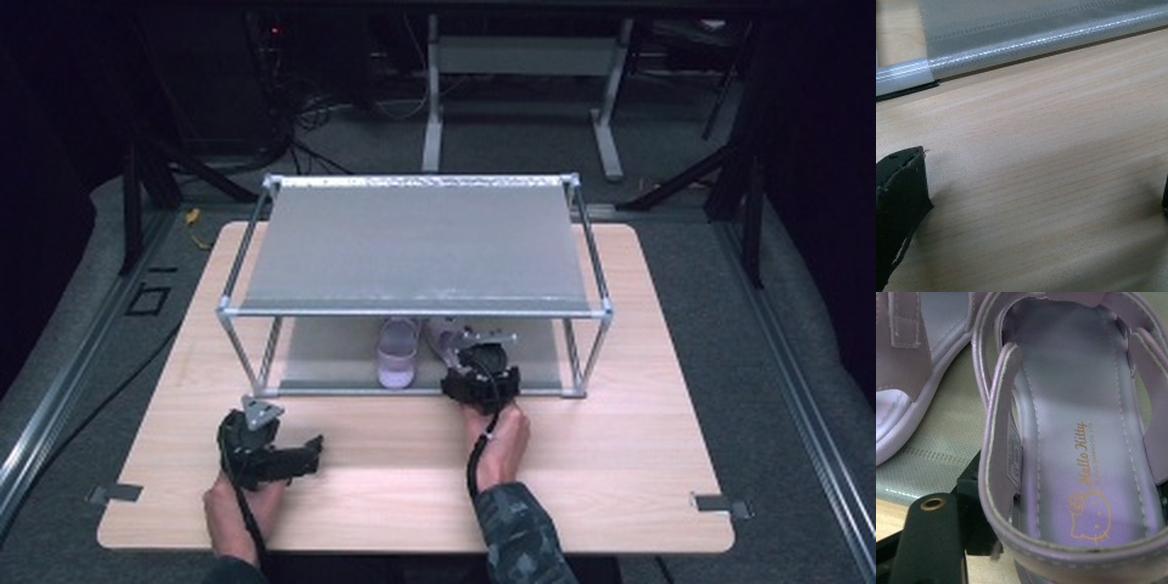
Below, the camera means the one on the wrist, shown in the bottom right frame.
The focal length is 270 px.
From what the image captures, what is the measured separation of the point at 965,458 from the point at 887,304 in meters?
0.068

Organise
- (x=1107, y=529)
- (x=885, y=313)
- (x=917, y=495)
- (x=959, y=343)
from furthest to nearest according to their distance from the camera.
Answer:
(x=959, y=343) > (x=917, y=495) > (x=885, y=313) > (x=1107, y=529)

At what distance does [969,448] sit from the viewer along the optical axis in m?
0.135

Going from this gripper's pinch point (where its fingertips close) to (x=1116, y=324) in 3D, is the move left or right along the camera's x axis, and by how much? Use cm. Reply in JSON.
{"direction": "right", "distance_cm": 2.0}

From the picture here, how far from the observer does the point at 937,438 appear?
0.141 metres

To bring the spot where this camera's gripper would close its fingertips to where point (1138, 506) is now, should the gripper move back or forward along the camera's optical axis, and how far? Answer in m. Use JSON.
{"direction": "back", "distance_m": 0.031}

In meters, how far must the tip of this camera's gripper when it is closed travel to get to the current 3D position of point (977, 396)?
0.069

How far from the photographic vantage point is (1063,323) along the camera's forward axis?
128 millimetres

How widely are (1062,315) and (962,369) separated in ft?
0.213

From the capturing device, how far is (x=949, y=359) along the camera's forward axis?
0.156 m

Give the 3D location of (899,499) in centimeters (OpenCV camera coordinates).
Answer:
(-5.3, 2.7, 12.6)

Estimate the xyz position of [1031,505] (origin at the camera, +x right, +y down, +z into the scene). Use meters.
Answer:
(0.003, 0.022, 0.085)

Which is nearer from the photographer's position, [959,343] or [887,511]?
[887,511]

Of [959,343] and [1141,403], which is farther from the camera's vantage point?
[959,343]

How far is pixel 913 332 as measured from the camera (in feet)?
0.375

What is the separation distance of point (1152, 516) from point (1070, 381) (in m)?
0.060

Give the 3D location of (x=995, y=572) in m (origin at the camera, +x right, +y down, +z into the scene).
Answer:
(-0.009, 0.047, 0.094)

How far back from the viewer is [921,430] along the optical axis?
14.5 centimetres

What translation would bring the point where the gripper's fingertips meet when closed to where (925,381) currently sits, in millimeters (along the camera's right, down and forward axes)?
(-72, -34, 27)

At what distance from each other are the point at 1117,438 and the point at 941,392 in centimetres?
10.4

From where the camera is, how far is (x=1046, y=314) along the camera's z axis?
132 mm

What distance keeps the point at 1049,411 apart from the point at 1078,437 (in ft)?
0.051

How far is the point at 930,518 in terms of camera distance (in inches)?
2.53

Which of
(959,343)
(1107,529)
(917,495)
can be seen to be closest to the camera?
(1107,529)

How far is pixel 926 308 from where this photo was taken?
0.185 metres

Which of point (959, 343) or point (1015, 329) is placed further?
point (959, 343)
